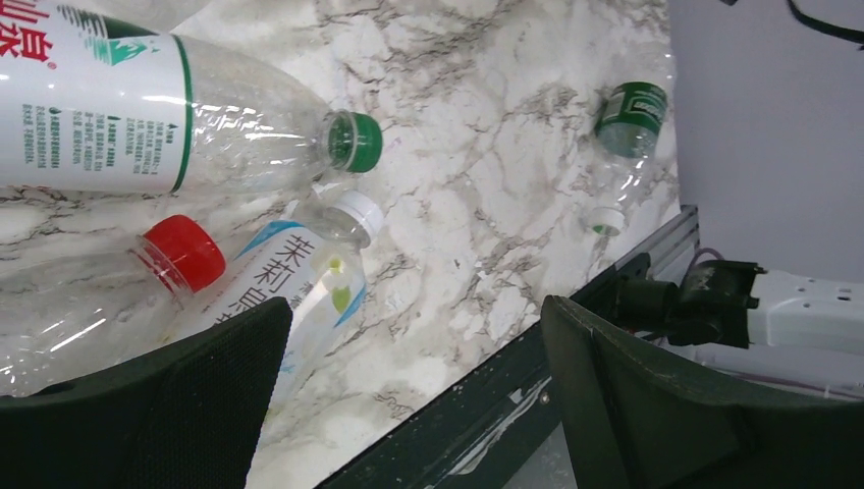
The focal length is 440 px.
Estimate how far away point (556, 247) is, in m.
0.45
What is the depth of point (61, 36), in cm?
13.4
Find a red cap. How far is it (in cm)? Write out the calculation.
Pixel: (178, 236)
Edges: (163, 221), (215, 279)
Apparent size = √((215 - 163)² + (279 - 221)²) = 78 px
Real size ≈ 3.1 cm
Distance from the camera = focal length · real size / apparent size = 440 · 3.1 / 78 = 17.5 cm
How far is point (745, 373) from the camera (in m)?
0.74
